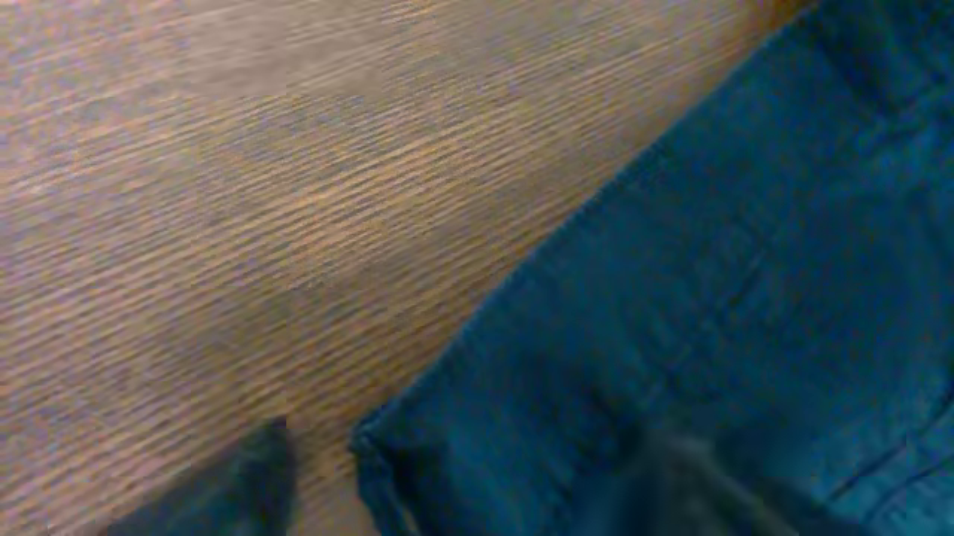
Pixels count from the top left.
Operator: gripper axis vs the fabric located at (726, 311): inside 3.5 cm?
A. No
B. Yes
Robot: A
Operator: What's the distance to the fabric located at (726, 311) from the camera position?
A. 61.8 cm
B. 12.7 cm
C. 36.4 cm
D. 21.5 cm
Robot: B
